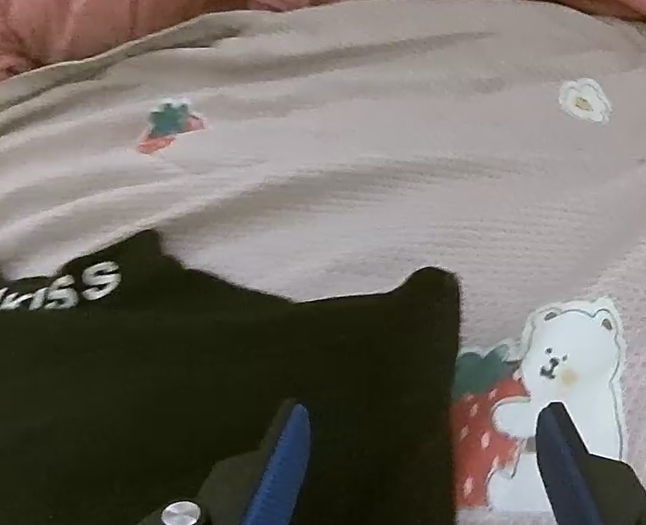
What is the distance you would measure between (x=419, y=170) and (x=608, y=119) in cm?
12.8

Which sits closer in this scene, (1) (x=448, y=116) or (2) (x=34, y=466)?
(2) (x=34, y=466)

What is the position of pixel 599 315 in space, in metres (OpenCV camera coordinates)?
(0.110, 0.021, 0.187)

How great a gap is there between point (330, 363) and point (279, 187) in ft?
0.40

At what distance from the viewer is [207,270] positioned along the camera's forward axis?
0.25 m

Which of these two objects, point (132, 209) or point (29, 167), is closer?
point (132, 209)

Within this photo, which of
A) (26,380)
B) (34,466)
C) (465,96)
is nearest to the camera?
(34,466)

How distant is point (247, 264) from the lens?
0.807ft

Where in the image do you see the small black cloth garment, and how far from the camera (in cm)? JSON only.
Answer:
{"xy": [105, 405], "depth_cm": 18.1}

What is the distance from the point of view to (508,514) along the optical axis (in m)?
0.14

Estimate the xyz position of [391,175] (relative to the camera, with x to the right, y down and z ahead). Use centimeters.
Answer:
(3.5, -4.5, 26.8)

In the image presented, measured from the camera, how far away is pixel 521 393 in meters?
0.17

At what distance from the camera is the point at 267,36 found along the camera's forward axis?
1.298 feet

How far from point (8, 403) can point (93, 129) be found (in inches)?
10.00

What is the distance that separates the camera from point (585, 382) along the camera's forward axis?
17.0cm

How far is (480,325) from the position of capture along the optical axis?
0.20 meters

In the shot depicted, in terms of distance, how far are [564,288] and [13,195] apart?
14.28 inches

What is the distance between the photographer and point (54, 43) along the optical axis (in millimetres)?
435
